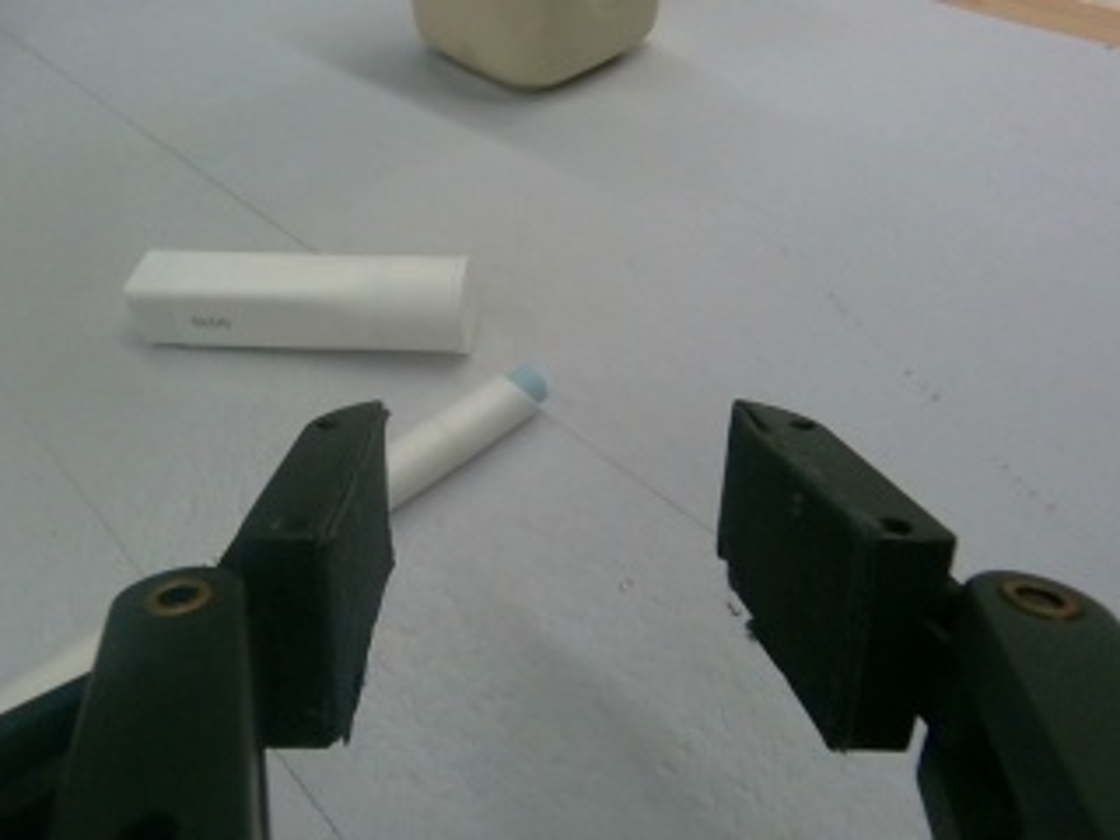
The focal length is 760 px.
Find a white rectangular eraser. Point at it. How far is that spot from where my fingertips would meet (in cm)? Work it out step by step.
Where the fingertips would meet: pixel (548, 463), depth ≈ 11.2 cm
White rectangular eraser: pixel (313, 302), depth ≈ 18.9 cm
Ahead = object depth - fingertip depth = 18.9 - 11.2 = 7.7 cm
Right of the fingertips ≈ -5.2 cm
Down from the fingertips ≈ -3.5 cm
Straight-line distance = √(ahead² + right² + down²) = √(7.7² + (-5.2)² + (-3.5)²) = 9.9 cm
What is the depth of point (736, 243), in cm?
22.7
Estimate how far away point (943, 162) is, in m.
0.252
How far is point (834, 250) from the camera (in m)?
0.224
